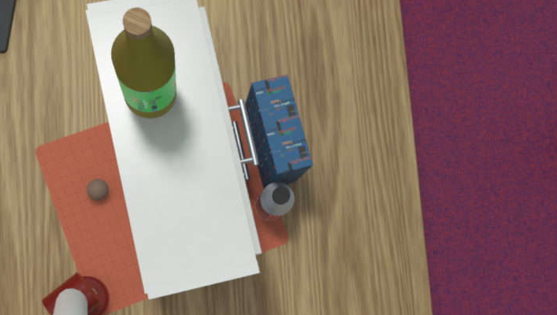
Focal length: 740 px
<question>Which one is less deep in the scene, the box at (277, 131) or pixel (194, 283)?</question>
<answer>pixel (194, 283)</answer>
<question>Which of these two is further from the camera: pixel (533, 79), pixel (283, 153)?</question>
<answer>pixel (533, 79)</answer>
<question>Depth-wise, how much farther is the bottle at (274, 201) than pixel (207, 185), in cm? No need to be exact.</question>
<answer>19 cm</answer>
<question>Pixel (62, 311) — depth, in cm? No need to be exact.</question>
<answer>98 cm</answer>
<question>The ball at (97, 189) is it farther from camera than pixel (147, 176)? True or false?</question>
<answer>true</answer>
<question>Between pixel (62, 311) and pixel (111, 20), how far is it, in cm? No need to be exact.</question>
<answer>42 cm</answer>
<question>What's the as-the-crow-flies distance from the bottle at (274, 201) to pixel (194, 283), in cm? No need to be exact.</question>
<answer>27 cm</answer>
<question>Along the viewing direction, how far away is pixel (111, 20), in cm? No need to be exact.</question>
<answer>109 cm</answer>
